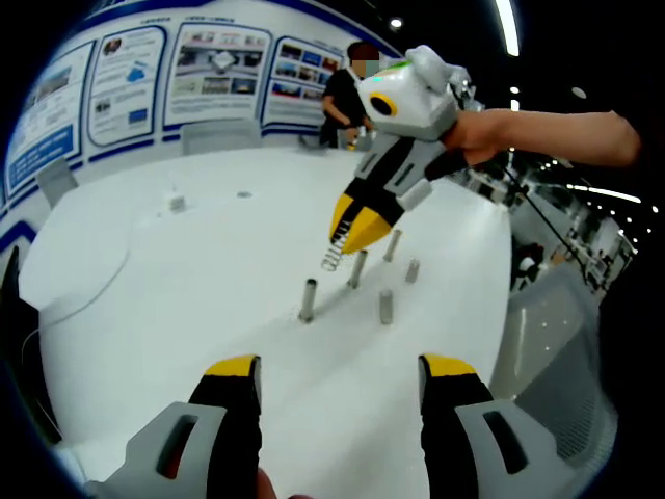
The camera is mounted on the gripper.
please estimate depth for the surface at (483, 213)
Reply in plain English.
Answer: About 92.1 cm from the camera.
So how far away from us is the surface at (326, 434) in this picture? Reply in plain English.
Answer: Somewhere near 14.4 cm.
Tell me the distance from the viewpoint to the surface at (308, 235). Reply in plain English.
Answer: It's about 39.6 cm away.
In three-dimensional space, how far apart are the surface at (308, 235) and the surface at (430, 137)? Reply in plain English.
Answer: Roughly 28.1 cm in a straight line.
What depth does the camera see the surface at (312, 133) at? Reply in plain English.
Answer: The surface at (312, 133) sits about 246.0 cm away.
